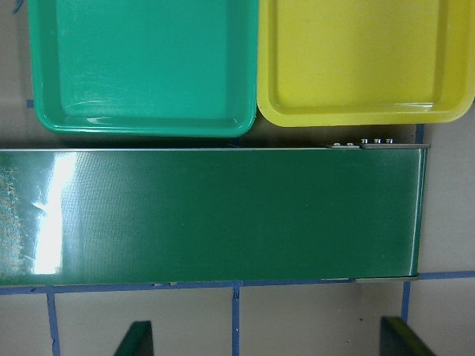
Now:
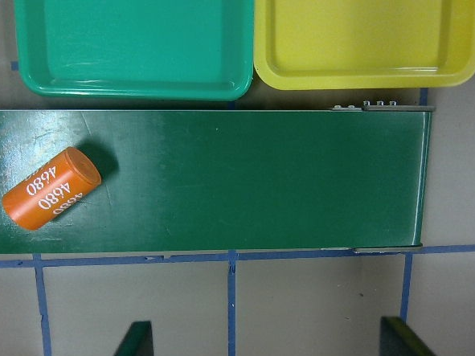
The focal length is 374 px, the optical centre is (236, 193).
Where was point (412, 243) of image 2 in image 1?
[409, 273]
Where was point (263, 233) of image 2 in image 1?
[266, 264]
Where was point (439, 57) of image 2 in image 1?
[434, 93]
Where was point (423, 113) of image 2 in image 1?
[419, 150]
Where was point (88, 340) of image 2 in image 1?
out of view
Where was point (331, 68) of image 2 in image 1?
[331, 105]
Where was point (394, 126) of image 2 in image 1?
[391, 163]
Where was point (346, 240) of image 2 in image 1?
[345, 271]
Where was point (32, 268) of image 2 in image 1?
[44, 294]
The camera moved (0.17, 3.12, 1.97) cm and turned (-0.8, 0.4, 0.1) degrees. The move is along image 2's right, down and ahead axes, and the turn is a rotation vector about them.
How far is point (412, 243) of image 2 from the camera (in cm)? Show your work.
In image 1: (409, 273)
Lens distortion: small
With the camera's turn undone = (409, 273) rotated by (0.8, -0.4, -0.1) degrees = (405, 267)
Disparity in y = 267 − 243 = 24 px
Pixels from centre = 267 − 193 = 74 px
Depth = (focal length × move down − pixels from centre × move ahead) ÷ disparity = (374 × 3.12 − 74 × 1.97) ÷ 24 = (1166.88 − 145.78) ÷ 24 = 1021.1 ÷ 24 = 42.5 cm
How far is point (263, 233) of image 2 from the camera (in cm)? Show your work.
In image 1: (266, 264)
Lens distortion: small
With the camera's turn undone = (266, 264) rotated by (0.8, -0.4, -0.1) degrees = (263, 259)
Disparity in y = 259 − 233 = 26 px
Pixels from centre = 259 − 193 = 66 px
Depth = (focal length × move down − pixels from centre × move ahead) ÷ disparity = (374 × 3.12 − 66 × 1.97) ÷ 26 = (1166.88 − 130.02) ÷ 26 = 1036.86 ÷ 26 = 39.9 cm
